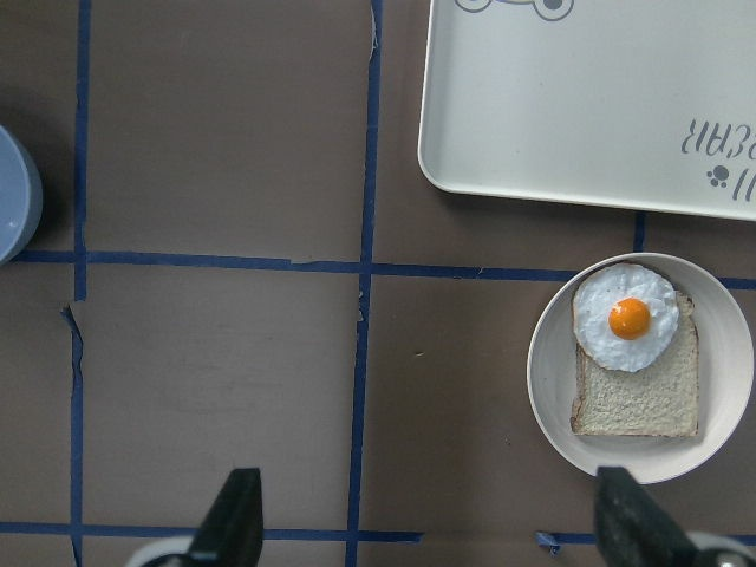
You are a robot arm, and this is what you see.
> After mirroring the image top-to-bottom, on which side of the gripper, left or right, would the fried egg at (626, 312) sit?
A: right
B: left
A: right
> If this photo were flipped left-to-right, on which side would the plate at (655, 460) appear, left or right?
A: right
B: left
B: left
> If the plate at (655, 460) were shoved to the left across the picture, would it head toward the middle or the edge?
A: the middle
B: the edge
A: the middle
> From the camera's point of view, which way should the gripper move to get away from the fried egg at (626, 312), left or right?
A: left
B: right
A: left
